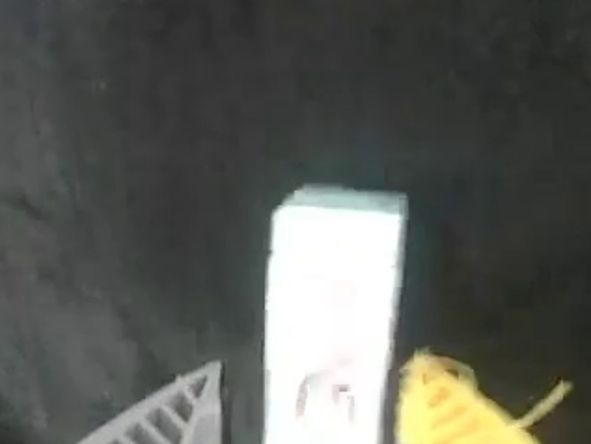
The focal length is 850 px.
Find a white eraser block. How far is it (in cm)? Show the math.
Location: (334, 280)
Edges: (266, 392), (383, 402)
Span in pixels = √((383 - 266)² + (402 - 392)²) = 117 px
Actual span ≈ 1.5 cm
Depth = focal length × actual span / span in pixels = 850 × 1.5 / 117 = 10.9 cm
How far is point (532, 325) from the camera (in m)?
0.13
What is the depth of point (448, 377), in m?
0.12
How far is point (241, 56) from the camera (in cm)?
12.5
